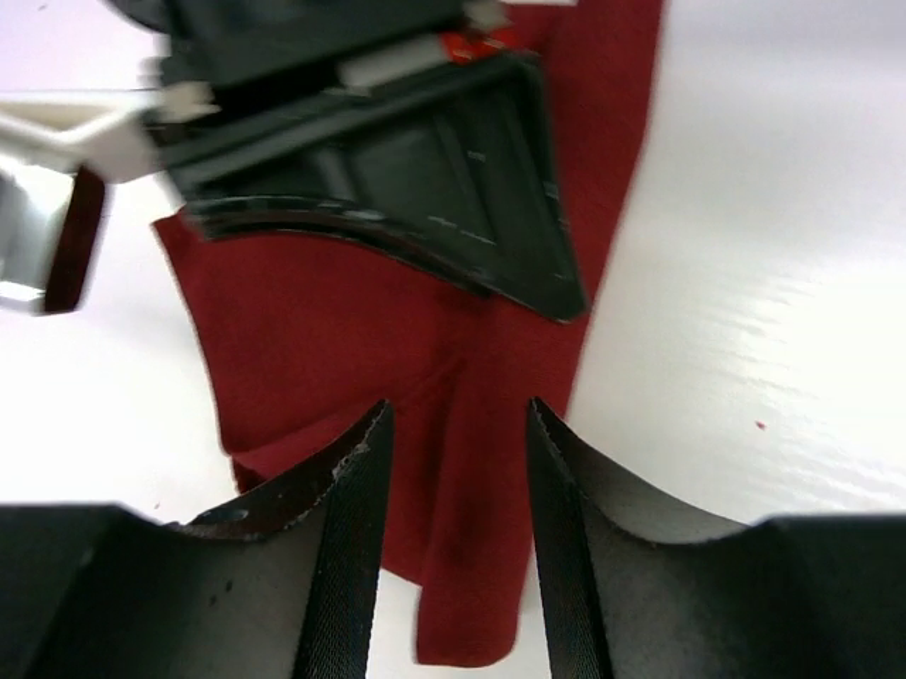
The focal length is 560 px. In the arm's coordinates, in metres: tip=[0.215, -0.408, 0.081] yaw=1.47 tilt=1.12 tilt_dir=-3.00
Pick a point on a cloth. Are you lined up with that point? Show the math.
Cloth: pixel (316, 328)
Where the gripper would land if lowered straight down: (511, 418)
Gap right in the image ~ -0.106 m
Gap up in the image ~ 0.046 m
Image right, in the arm's axes = (cos(yaw), sin(yaw)) = (cos(1.47), sin(1.47)) = (0.101, 0.995)
Image up, in the arm's axes = (-sin(yaw), cos(yaw)) = (-0.995, 0.101)
Move = gap right * image right + gap up * image up = -0.106 * (0.101, 0.995) + 0.046 * (-0.995, 0.101) = (-0.056, -0.101) m
Target = tip + move = (0.215, -0.408) + (-0.056, -0.101) = (0.159, -0.509) m
Length of the move = sqrt((-0.056)**2 + (-0.101)**2) = 0.115 m
Lined up (within 0.02 m)? 0.115 >= 0.02, so no
